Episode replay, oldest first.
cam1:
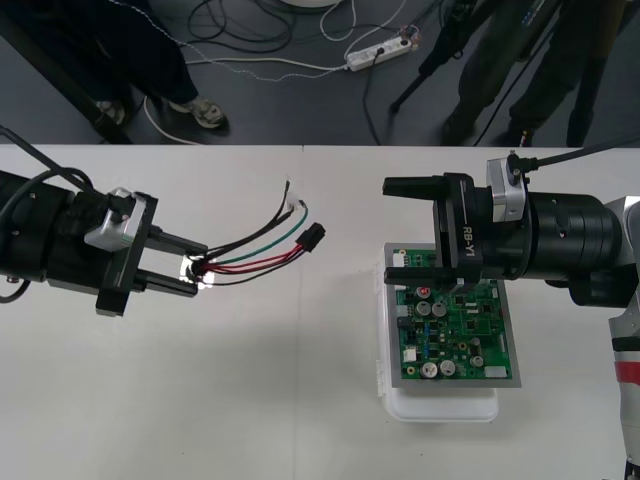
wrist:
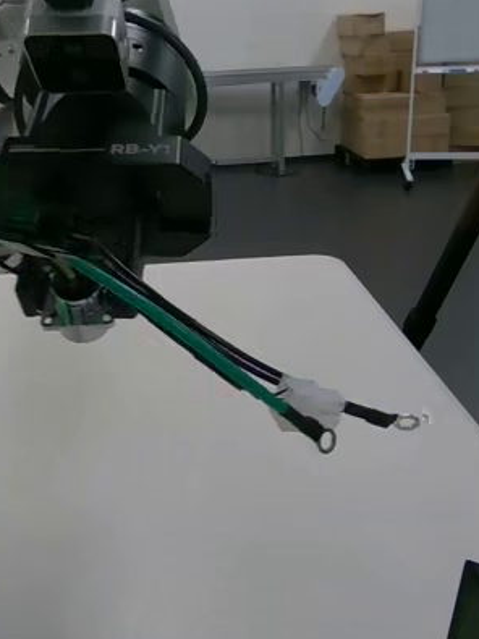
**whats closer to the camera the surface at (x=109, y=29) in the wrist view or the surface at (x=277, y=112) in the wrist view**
surface at (x=109, y=29) in the wrist view

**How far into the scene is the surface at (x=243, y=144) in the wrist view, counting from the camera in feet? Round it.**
18

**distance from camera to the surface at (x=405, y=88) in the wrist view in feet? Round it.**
16

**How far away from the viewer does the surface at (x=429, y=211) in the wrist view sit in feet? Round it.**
14

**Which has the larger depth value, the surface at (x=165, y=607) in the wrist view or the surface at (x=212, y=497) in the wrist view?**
surface at (x=212, y=497) in the wrist view

